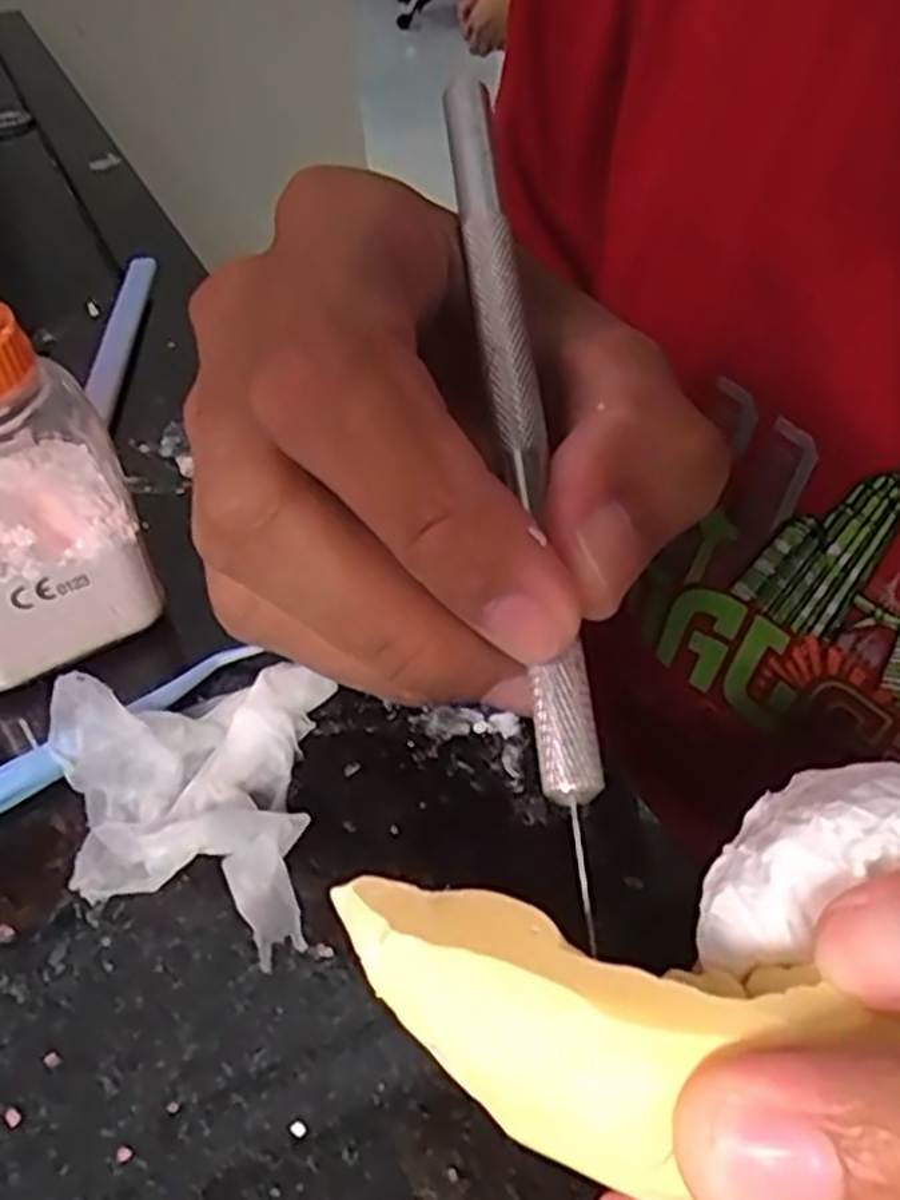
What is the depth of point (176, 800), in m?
0.148
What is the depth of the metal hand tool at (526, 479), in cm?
13.4
